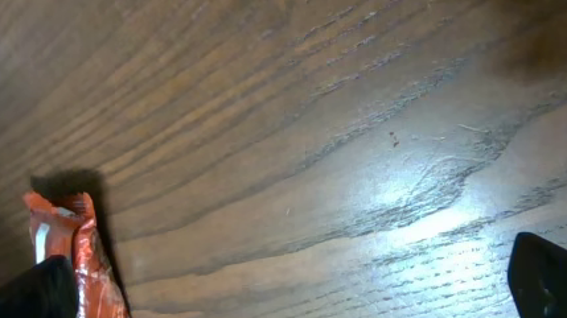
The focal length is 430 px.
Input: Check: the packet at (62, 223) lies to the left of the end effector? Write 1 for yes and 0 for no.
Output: 1
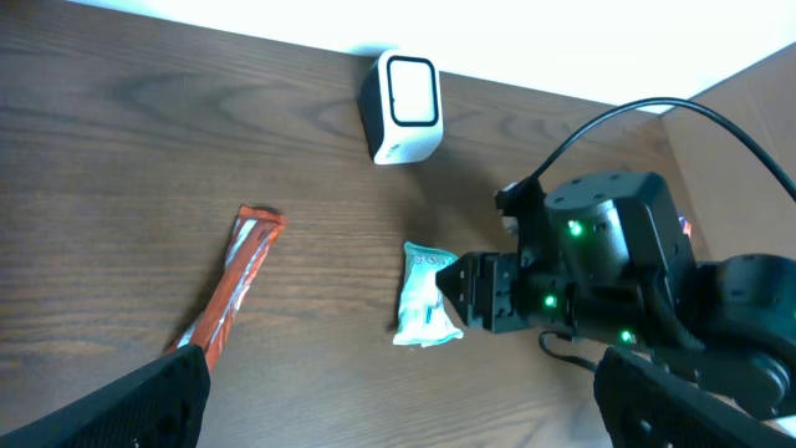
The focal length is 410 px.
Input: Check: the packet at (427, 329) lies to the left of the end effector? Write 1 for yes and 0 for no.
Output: 0
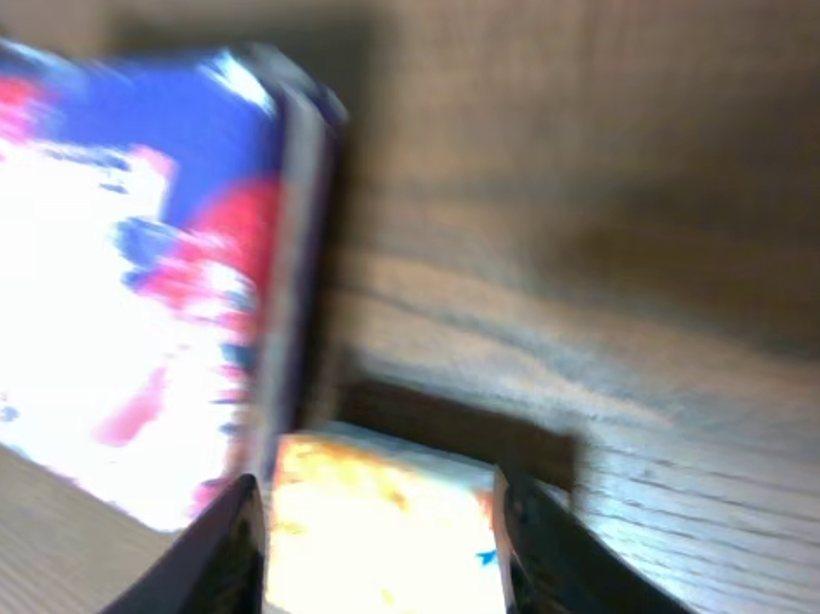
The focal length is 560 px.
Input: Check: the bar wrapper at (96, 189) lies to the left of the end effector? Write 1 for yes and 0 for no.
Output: 1
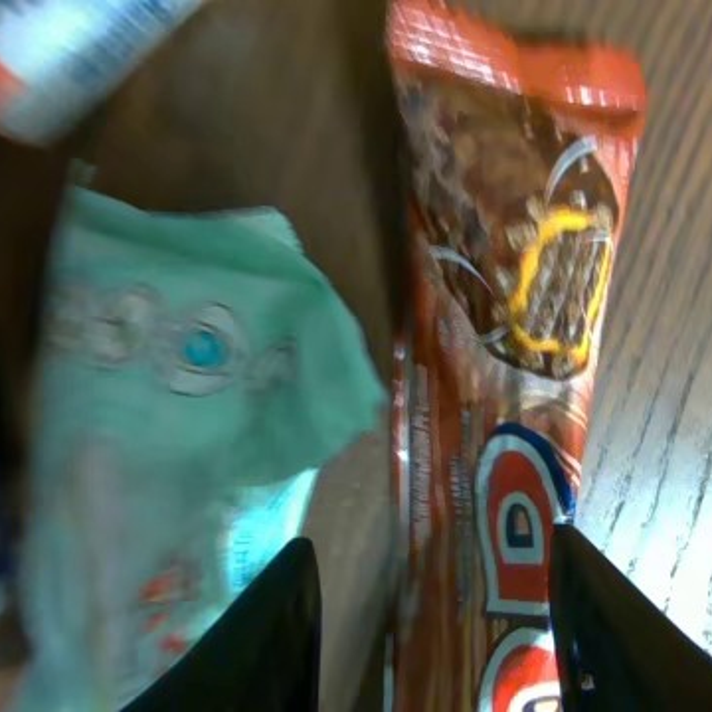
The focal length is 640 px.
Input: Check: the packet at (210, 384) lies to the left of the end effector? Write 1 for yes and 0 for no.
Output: 1
